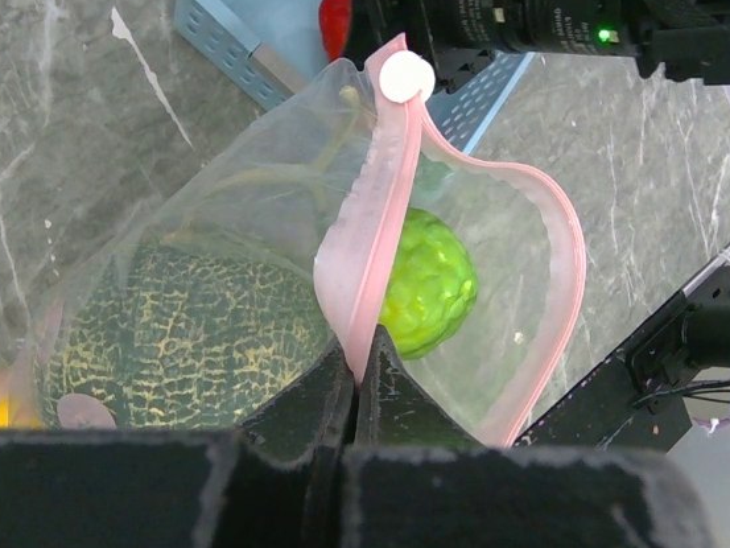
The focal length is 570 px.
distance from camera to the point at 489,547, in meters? 0.030 meters
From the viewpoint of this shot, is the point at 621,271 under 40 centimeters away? no
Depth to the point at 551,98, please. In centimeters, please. 53.4 centimeters
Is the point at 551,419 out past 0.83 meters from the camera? no
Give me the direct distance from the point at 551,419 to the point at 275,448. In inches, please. 18.9 inches
